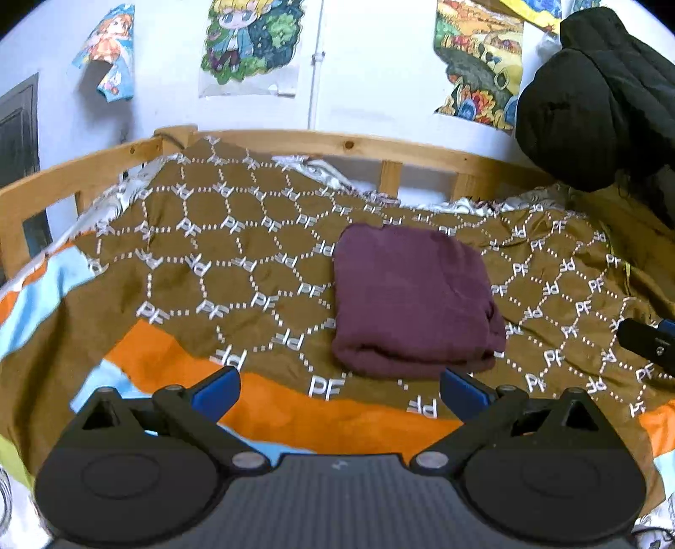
<question>Can you tell how far the surface at 393,339 is from the camera?</question>
<answer>292 mm</answer>
<question>Can you tell how far the surface at 455,247 is from the camera?</question>
<answer>417 mm</answer>
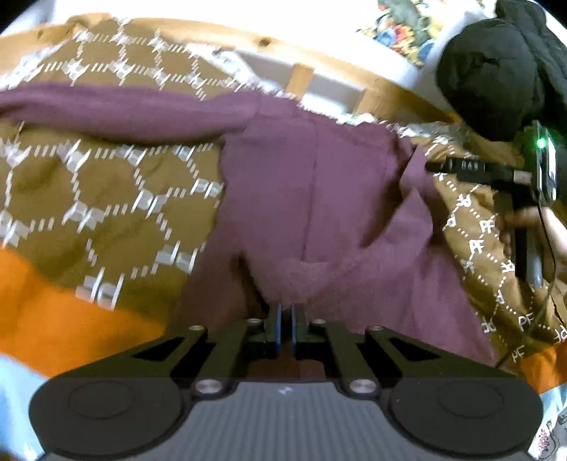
<question>Can you tell how far the surface at 354,118 is from the camera?</question>
<answer>562 mm</answer>
<question>Can you tell how far the surface at 256,201 is from the camera?</question>
<answer>283 mm</answer>
